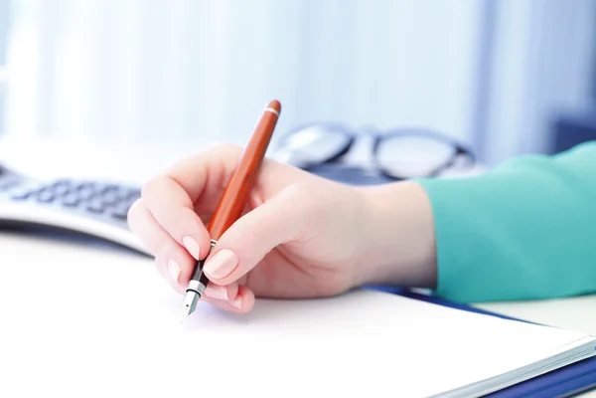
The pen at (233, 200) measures 0.01 m across.
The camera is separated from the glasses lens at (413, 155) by 0.83 m.
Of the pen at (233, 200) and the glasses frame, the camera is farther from the glasses frame.
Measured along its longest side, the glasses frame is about 0.14 m.
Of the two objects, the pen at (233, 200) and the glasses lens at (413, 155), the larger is the pen.
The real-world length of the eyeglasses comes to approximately 0.14 m.
